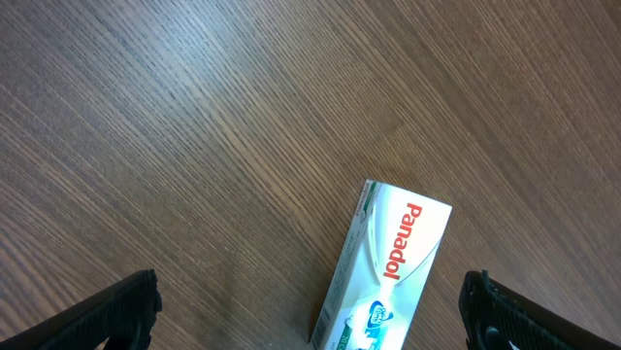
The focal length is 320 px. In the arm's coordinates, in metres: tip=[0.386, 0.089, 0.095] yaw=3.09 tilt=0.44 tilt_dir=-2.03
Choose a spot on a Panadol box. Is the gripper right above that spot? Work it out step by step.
Panadol box: pixel (400, 220)
Spot straight below the gripper: (279, 218)
Offset right in the image ≈ 0.071 m
Offset up in the image ≈ 0.003 m
Image right, in the arm's axes = (cos(yaw), sin(yaw)) = (cos(3.09), sin(3.09)) = (-0.999, 0.052)
Image up, in the arm's axes = (-sin(yaw), cos(yaw)) = (-0.052, -0.999)
Move = offset right · image right + offset up · image up = 0.071 · (-0.999, 0.052) + 0.003 · (-0.052, -0.999) = (-0.071, 0.001) m
New position = tip + move = (0.386, 0.089) + (-0.071, 0.001) = (0.315, 0.090) m
Distance to move = √((-0.071)² + 0.001²) = 0.071 m
Lined up (within 0.02 m)? 0.071 ≥ 0.02, so no
